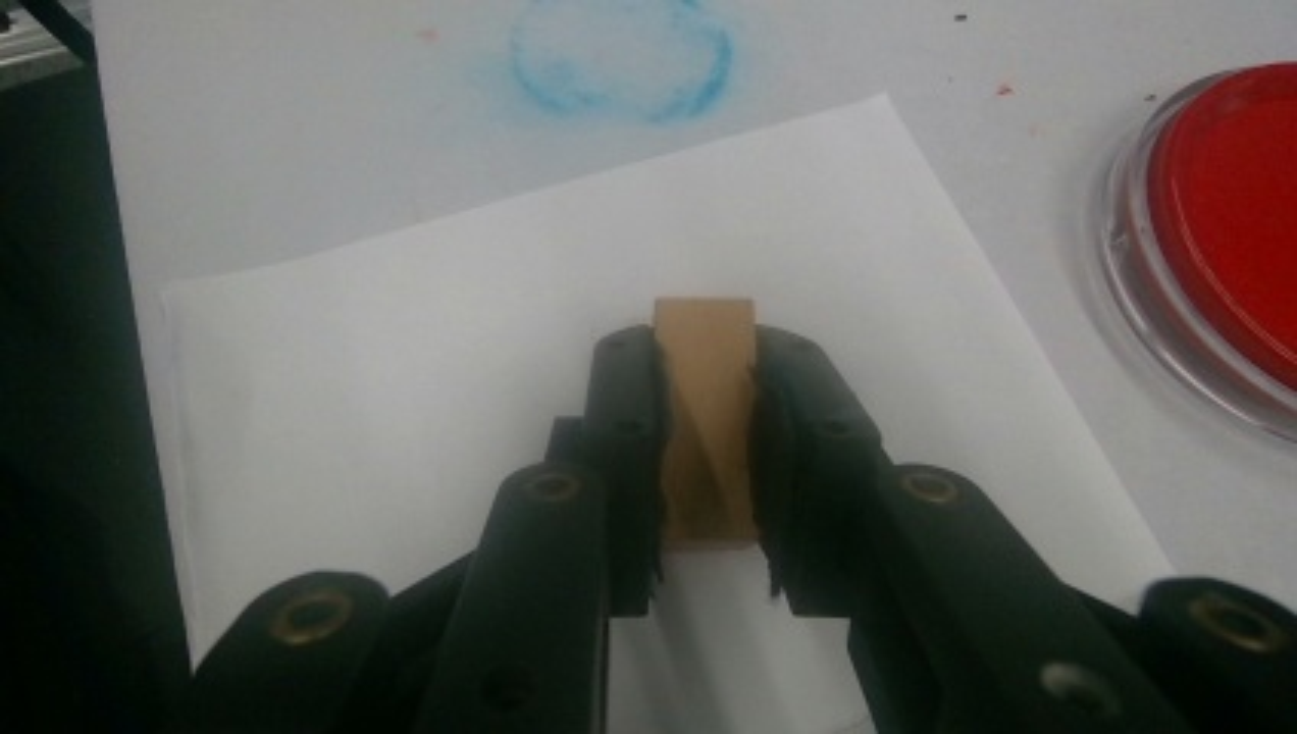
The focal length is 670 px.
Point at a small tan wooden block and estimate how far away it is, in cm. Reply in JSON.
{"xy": [705, 328], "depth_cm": 10.1}
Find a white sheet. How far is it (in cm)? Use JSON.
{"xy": [383, 359], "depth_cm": 11.9}
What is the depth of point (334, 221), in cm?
12.9
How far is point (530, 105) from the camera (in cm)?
14.0
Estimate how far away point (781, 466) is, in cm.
8.3
